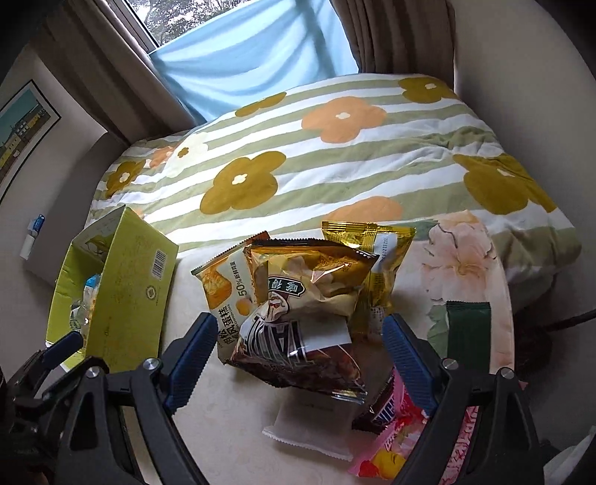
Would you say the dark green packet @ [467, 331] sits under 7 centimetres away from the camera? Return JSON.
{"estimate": false}

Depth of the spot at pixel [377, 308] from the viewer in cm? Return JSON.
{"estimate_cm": 15.1}

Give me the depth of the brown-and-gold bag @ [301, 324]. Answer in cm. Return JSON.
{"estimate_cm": 12.1}

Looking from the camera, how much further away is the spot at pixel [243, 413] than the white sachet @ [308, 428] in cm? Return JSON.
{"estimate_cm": 4.0}

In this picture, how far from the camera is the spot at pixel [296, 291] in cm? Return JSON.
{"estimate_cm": 12.0}

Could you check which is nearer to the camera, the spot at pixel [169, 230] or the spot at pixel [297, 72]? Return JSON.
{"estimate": "spot at pixel [169, 230]"}

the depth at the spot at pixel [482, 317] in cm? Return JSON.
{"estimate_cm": 13.8}

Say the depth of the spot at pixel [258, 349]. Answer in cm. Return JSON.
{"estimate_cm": 12.5}

